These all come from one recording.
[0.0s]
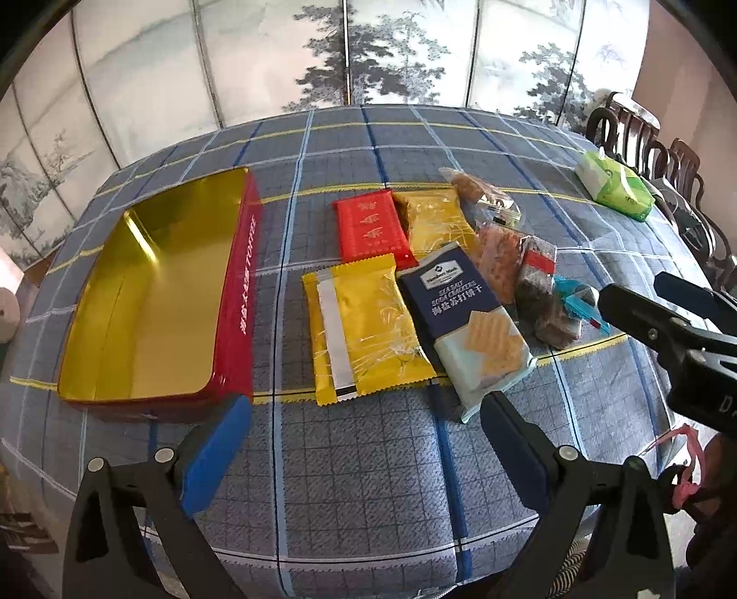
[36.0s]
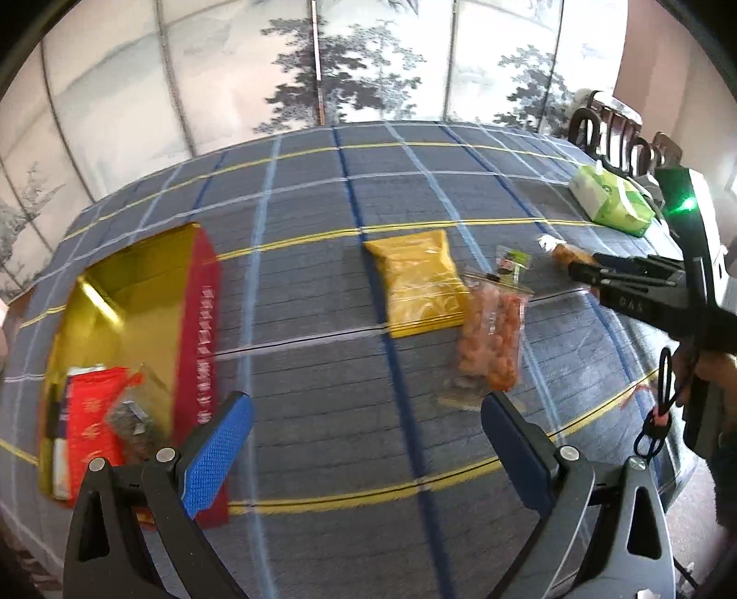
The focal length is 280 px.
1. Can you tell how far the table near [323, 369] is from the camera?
I'd estimate 0.186m.
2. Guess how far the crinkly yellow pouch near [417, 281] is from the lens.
It's 0.209m away.
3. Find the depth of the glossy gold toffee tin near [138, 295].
Approximately 0.225m.
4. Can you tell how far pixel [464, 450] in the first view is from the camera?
I'd estimate 0.151m.
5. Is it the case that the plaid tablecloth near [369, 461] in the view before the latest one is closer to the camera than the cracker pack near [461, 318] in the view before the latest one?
Yes.
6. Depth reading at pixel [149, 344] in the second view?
The camera is 0.196m from pixel [149, 344] in the second view.
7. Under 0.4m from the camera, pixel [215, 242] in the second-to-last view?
Yes.
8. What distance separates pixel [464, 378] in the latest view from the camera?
Roughly 0.180m.
